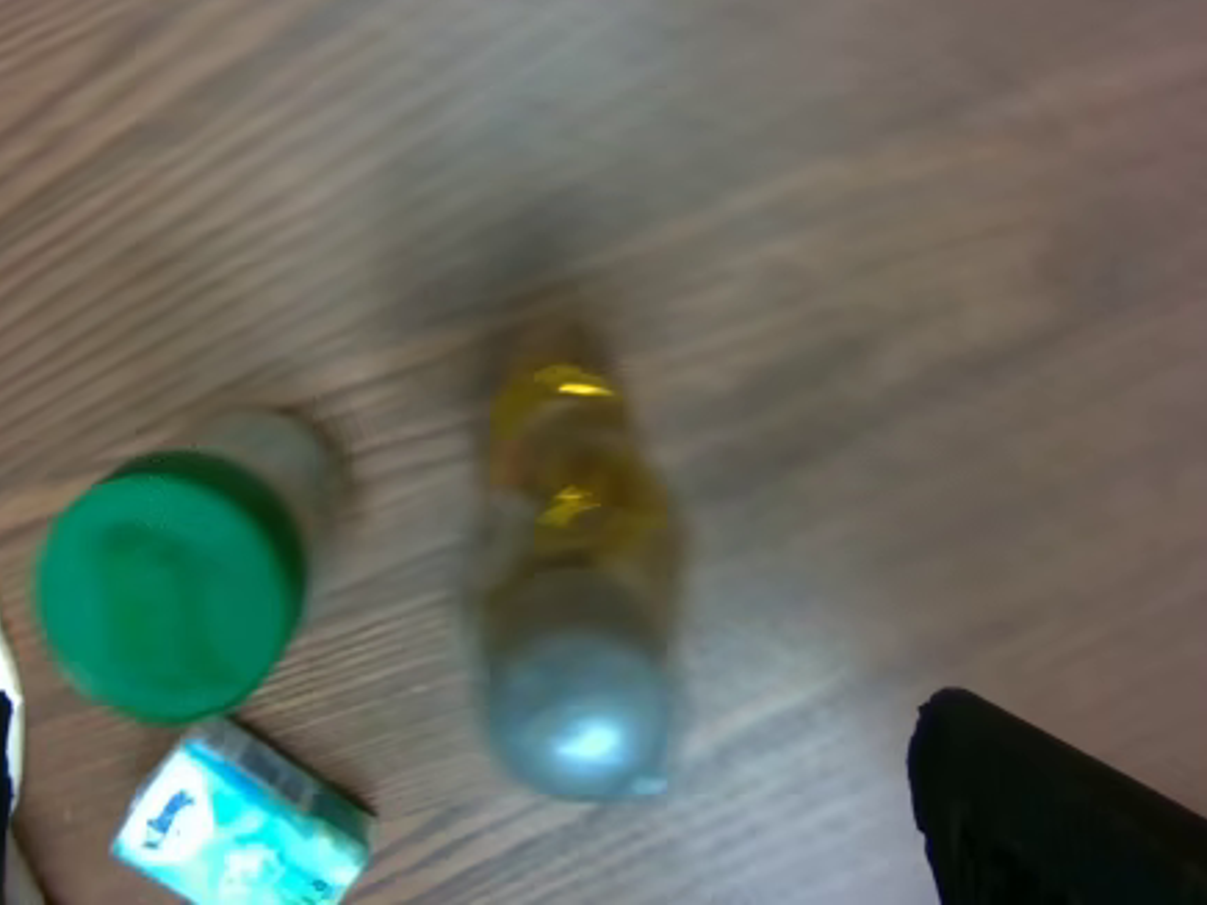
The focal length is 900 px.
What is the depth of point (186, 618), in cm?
22.0
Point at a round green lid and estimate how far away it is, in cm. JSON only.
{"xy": [167, 574], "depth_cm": 21.8}
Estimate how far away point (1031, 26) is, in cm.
26.1
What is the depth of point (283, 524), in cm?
22.7
